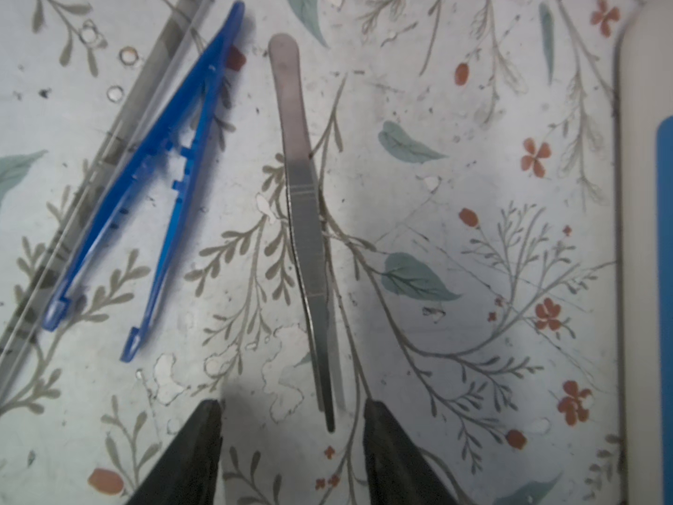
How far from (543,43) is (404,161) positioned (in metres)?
0.073

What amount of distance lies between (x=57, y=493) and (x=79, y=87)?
0.117 metres

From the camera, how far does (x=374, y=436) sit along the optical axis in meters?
0.086

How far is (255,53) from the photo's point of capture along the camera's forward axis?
9.9cm

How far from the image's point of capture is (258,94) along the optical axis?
100 millimetres

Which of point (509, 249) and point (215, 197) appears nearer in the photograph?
point (215, 197)

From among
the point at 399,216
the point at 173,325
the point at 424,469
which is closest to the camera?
the point at 424,469

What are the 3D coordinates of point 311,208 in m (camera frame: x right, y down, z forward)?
(-0.009, -0.014, 0.107)

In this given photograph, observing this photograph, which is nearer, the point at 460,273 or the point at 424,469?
the point at 424,469

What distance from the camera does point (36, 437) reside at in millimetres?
86

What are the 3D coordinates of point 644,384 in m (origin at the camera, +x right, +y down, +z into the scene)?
(0.110, 0.044, 0.133)

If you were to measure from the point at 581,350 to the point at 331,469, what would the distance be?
11.0 cm

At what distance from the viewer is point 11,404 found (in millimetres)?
83

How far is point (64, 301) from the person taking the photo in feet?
0.273

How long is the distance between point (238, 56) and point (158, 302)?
0.079 meters

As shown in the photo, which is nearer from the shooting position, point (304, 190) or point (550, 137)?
point (304, 190)

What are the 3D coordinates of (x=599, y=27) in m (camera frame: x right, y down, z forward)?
(0.104, -0.085, 0.139)

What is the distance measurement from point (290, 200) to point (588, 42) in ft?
0.442

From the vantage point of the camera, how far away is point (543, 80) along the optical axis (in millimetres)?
133

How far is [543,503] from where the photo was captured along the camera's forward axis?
142 mm

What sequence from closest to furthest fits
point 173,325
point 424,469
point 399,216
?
point 424,469, point 173,325, point 399,216

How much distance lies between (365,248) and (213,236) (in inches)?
2.07

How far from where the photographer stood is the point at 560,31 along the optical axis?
0.134 metres
